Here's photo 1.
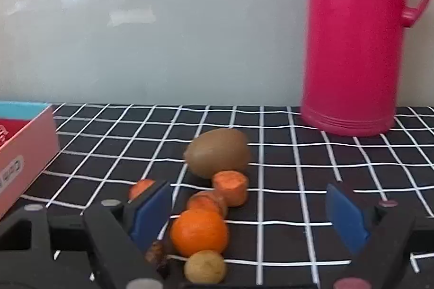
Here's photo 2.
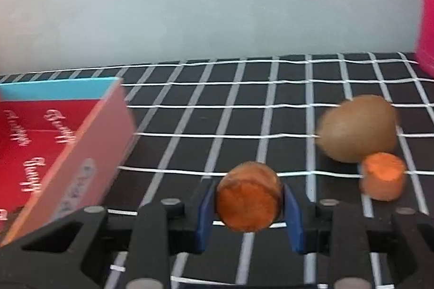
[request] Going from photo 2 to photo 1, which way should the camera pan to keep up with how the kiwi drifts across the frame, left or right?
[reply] left
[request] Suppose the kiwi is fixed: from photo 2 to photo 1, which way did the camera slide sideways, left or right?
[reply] right
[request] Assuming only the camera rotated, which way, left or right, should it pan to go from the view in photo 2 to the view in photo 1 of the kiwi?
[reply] right
